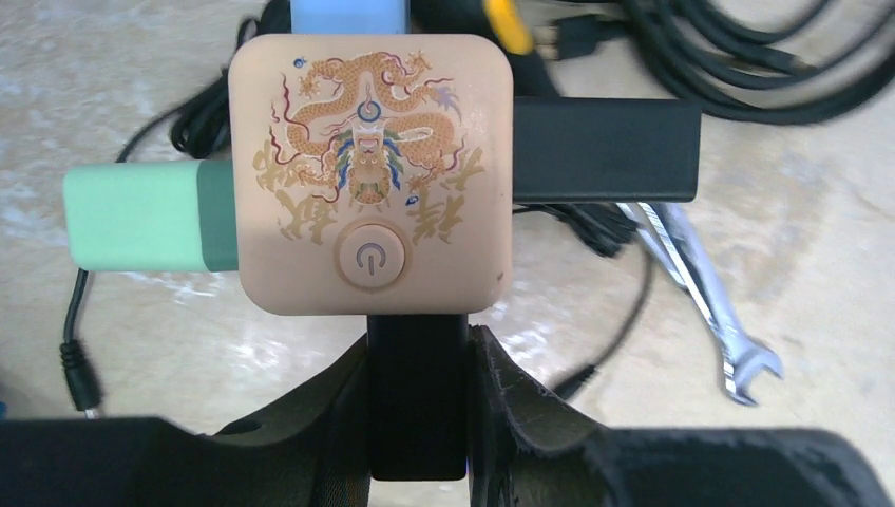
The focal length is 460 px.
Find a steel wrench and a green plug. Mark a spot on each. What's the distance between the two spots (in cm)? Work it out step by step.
Steel wrench: at (696, 296), depth ~ 21.7 cm
Green plug: at (137, 217), depth ~ 10.5 cm
Difference in the image plane ~ 19.2 cm
Depth difference = 21.7 - 10.5 = 11.2 cm
Total distance = sqrt(difference in the image plane**2 + depth difference**2) = sqrt(19.2**2 + 11.2**2) = 22.2 cm
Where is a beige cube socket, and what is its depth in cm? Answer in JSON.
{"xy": [370, 169], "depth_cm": 8.9}
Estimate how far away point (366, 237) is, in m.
0.09
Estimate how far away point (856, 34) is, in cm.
20.3
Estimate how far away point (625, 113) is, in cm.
11.1
